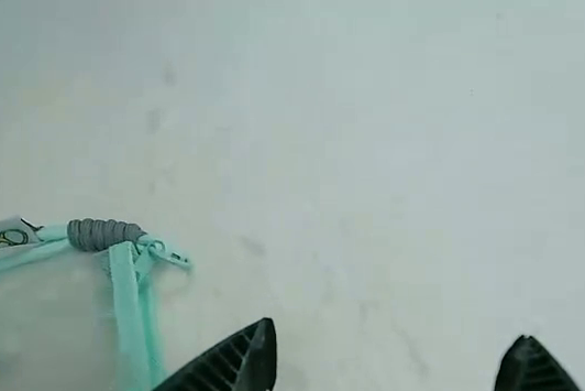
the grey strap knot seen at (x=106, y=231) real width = 1.4 cm
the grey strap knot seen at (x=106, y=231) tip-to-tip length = 3.9 cm
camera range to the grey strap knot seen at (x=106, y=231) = 24.6 cm
